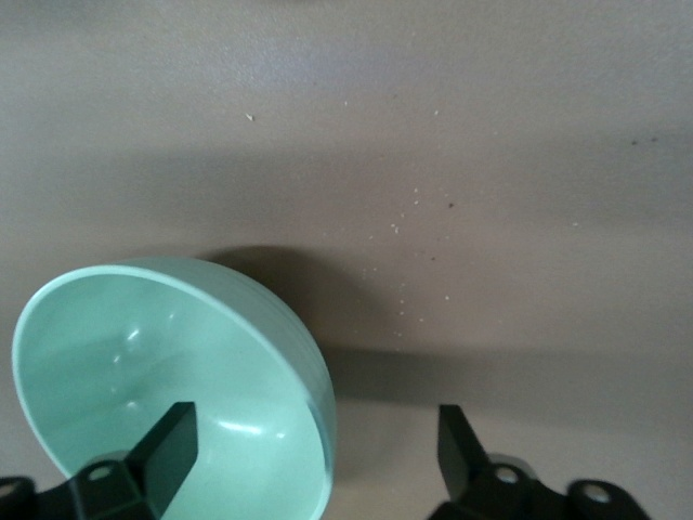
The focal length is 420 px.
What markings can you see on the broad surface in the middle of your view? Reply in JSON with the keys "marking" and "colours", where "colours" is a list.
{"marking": "scattered tiny specks", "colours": ["white", "dark"]}
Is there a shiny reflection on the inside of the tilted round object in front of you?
Yes, its inner surface shows bright glossy highlights.
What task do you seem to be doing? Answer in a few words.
Handling or tipping a bowl
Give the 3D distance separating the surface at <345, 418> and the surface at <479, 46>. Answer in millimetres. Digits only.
170
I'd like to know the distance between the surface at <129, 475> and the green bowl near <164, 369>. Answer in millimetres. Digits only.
115
